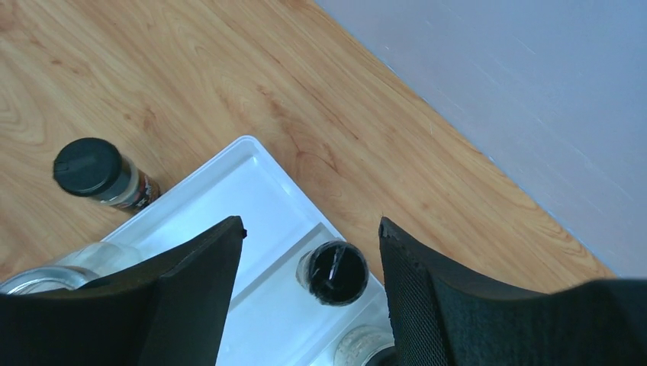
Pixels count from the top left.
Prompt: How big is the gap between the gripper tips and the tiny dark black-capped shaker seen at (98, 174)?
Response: ~15.4 centimeters

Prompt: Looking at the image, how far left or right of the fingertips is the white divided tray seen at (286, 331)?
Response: 2.5 centimeters left

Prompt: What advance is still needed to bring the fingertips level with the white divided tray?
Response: ~0.6 centimeters

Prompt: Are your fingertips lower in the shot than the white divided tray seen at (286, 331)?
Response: no

